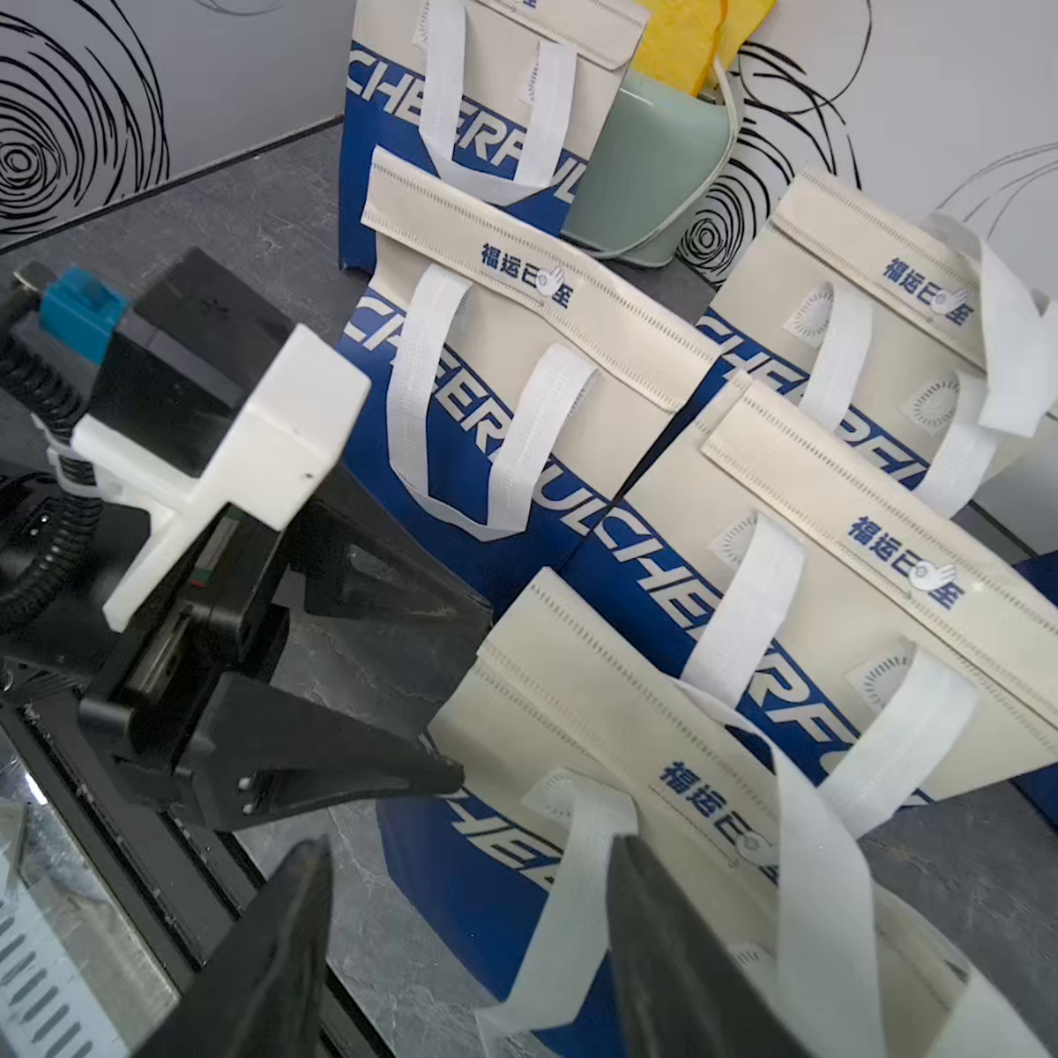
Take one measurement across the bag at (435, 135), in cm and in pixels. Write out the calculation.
Physical span ≈ 19.9 cm
Edge pixels: (343, 135), (598, 135)
Span in pixels = 598 - 343 = 255 px
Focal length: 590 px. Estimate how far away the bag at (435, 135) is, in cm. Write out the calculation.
Distance from the camera = focal length · physical span / span in pixels = 590 · 19.9 / 255 = 46.0 cm
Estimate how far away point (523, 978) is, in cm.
18.2
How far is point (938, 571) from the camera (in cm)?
24.9
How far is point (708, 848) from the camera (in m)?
0.192
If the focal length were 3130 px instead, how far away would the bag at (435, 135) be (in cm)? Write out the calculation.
Distance from the camera = focal length · physical span / span in pixels = 3130 · 19.9 / 255 = 244.3 cm
